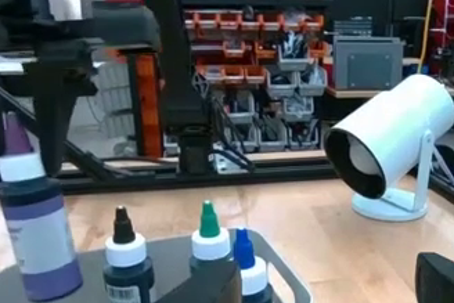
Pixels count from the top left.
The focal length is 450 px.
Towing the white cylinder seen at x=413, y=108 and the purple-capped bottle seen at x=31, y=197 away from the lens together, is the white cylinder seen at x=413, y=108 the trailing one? no
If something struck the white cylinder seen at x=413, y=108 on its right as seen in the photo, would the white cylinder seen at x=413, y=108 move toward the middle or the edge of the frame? the middle
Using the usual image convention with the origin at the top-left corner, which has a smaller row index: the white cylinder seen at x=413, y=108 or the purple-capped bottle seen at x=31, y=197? the white cylinder
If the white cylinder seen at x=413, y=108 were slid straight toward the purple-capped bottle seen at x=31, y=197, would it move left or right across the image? left
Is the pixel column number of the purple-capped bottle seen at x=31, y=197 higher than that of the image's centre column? no
